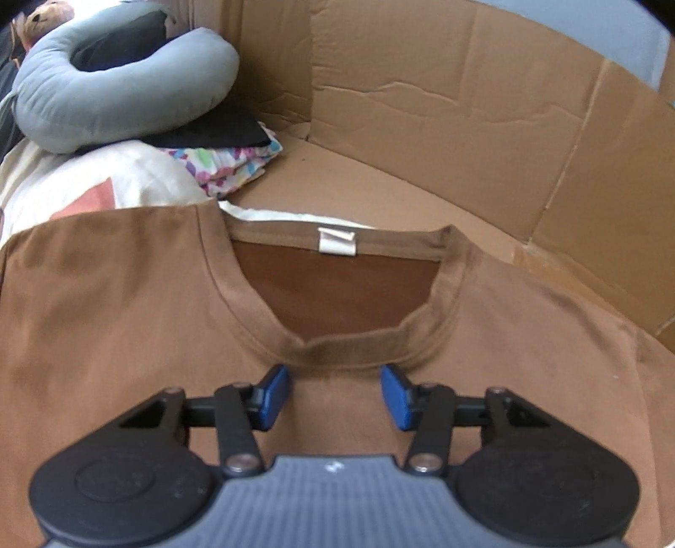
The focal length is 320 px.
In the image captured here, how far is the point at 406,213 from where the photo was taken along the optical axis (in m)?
0.299

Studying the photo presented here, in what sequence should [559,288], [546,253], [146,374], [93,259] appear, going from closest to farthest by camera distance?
[146,374]
[93,259]
[559,288]
[546,253]

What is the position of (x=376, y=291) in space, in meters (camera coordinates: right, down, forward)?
(0.030, 0.000, 0.199)

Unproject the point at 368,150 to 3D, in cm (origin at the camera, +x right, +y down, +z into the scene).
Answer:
(4.5, -16.7, 34.0)

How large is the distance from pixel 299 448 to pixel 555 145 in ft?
1.008

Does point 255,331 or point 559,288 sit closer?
point 255,331

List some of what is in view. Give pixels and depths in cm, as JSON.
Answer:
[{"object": "brown T-shirt", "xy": [106, 321], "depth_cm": 16.6}, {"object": "collar", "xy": [350, 352], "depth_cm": 17.1}, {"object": "cardboard", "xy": [443, 110], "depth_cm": 25.3}]

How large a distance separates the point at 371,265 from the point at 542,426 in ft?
0.520

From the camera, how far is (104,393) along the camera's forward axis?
14.2 centimetres

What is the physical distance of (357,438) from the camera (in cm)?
14.6

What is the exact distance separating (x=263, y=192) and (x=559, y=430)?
319 mm

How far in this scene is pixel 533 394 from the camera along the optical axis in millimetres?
160

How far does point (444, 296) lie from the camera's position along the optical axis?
0.199 m

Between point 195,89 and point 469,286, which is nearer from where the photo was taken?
point 469,286

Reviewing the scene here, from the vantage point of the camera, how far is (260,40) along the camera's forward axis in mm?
287

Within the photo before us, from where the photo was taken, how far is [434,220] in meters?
0.295

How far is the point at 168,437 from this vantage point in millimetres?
62

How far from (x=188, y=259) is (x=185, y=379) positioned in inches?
3.29
